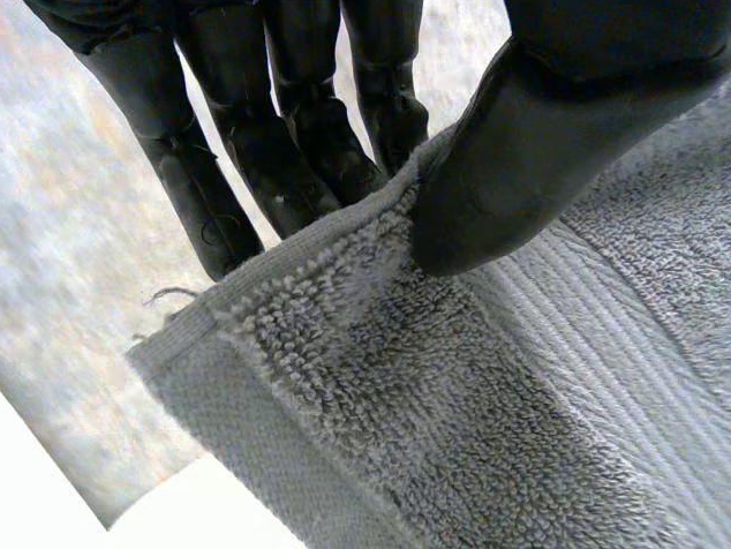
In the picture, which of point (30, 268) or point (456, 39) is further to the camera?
point (456, 39)

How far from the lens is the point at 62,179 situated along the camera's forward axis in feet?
1.83

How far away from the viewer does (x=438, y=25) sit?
2.324 ft

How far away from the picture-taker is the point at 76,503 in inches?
22.36

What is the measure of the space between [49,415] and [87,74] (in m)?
0.43

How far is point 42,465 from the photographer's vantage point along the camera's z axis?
55.4 cm

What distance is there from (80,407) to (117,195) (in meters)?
0.28

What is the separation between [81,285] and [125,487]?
10.77 inches

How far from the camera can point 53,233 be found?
1.834 ft

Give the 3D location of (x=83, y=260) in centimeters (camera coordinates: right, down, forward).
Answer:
(-35.8, -1.8, 57.0)

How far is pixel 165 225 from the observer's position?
59.9 cm

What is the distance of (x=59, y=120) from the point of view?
555 millimetres

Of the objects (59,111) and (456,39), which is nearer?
(59,111)

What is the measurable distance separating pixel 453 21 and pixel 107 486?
84.2 centimetres

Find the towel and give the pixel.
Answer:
(457, 426)

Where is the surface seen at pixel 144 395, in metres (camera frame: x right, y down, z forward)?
(-0.295, 0.161, 0.599)

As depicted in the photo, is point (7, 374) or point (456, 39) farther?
point (456, 39)

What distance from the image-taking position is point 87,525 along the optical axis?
56.7cm
